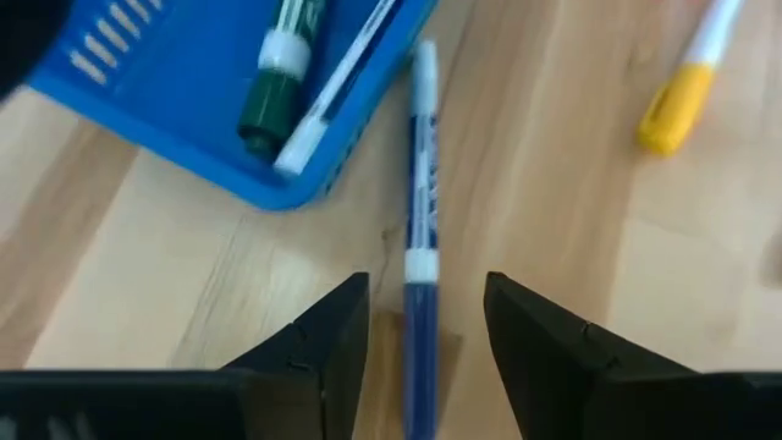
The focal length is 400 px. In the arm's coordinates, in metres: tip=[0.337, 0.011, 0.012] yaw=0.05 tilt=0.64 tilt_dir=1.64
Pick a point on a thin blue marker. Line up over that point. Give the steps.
Thin blue marker: pixel (420, 209)
Where the gripper would land: (426, 299)
Error right in the picture ≈ -0.002 m
Error up in the picture ≈ 0.029 m
Picture right, in the arm's axes = (cos(yaw), sin(yaw)) = (cos(0.05), sin(0.05)) = (0.999, 0.050)
Picture up, in the arm's axes = (-sin(yaw), cos(yaw)) = (-0.050, 0.999)
Move = error right × picture right + error up × picture up = -0.002 × (0.999, 0.050) + 0.029 × (-0.050, 0.999) = (-0.003, 0.029) m
Target = tip + move = (0.337, 0.011) + (-0.003, 0.029) = (0.334, 0.040) m
Distance to move = √((-0.003)² + 0.029²) = 0.029 m
Lined up before the move (within 0.02 m)? 0.029 ≥ 0.02, so no
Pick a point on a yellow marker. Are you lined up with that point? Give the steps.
Yellow marker: pixel (678, 104)
Where the gripper would land: (426, 299)
Error right in the picture ≈ 0.093 m
Error up in the picture ≈ 0.068 m
Picture right, in the arm's axes = (cos(yaw), sin(yaw)) = (cos(0.05), sin(0.05)) = (0.999, 0.050)
Picture up, in the arm's axes = (-sin(yaw), cos(yaw)) = (-0.050, 0.999)
Move = error right × picture right + error up × picture up = 0.093 × (0.999, 0.050) + 0.068 × (-0.050, 0.999) = (0.090, 0.073) m
Target = tip + move = (0.337, 0.011) + (0.090, 0.073) = (0.427, 0.084) m
Distance to move = √(0.090² + 0.073²) = 0.116 m
Lined up (within 0.02 m)? 0.116 ≥ 0.02, so no
